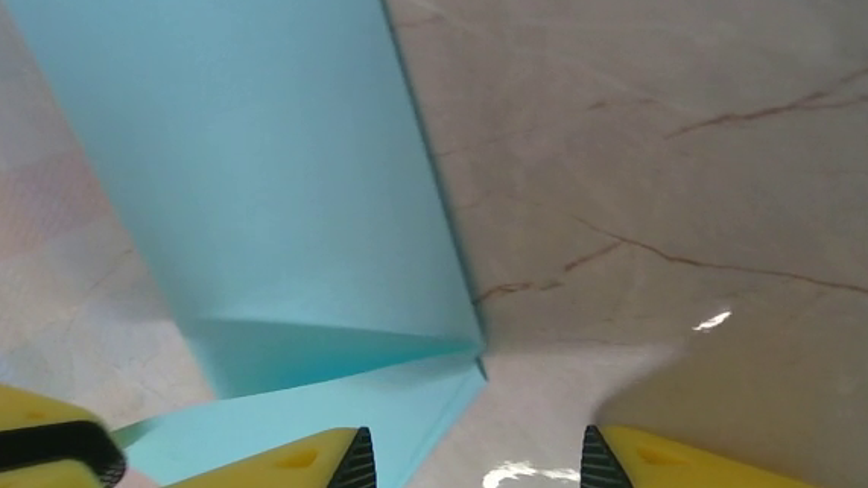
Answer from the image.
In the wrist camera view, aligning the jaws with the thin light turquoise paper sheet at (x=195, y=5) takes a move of 48 mm to the left and 63 mm up.
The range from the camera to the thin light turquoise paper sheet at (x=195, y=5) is 100 mm.
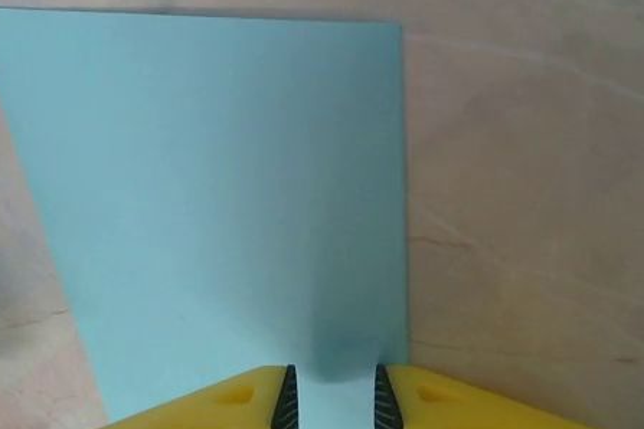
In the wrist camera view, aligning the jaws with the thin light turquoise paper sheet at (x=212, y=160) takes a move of 21 mm to the left and 33 mm up.
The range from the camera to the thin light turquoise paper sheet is 95 mm.
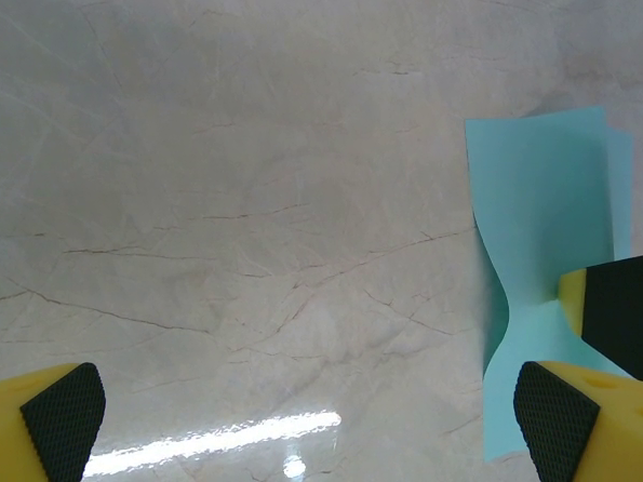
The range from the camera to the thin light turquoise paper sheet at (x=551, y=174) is 253 mm.
